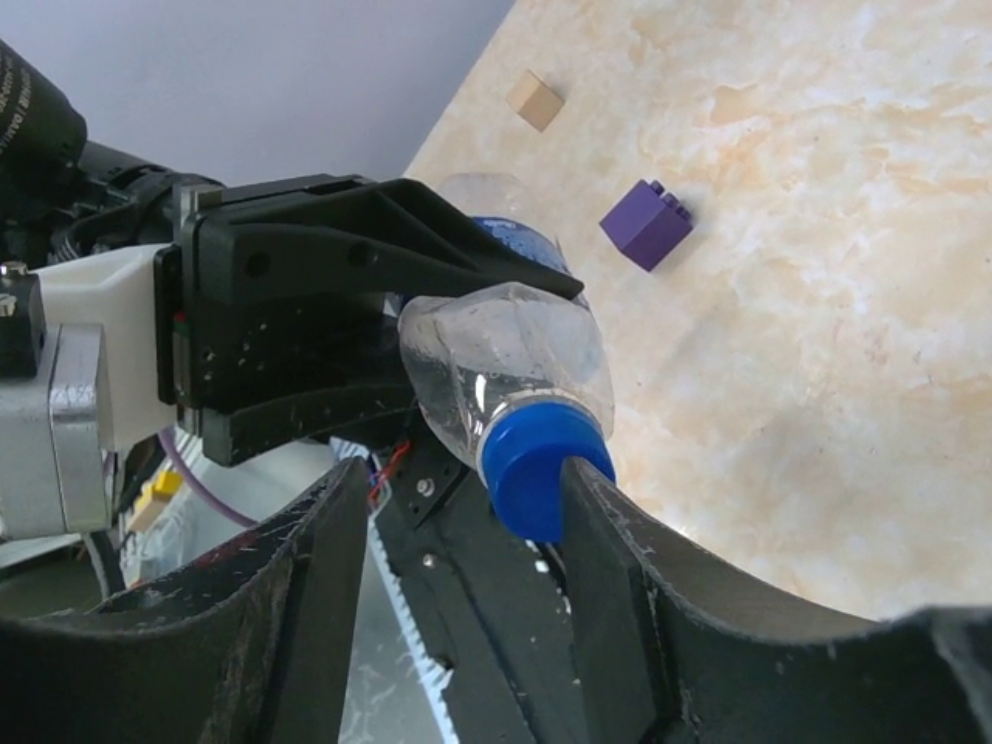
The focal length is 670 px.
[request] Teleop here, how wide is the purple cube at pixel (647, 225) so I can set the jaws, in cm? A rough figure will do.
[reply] 5 centimetres
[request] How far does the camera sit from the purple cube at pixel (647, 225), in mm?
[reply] 396 millimetres
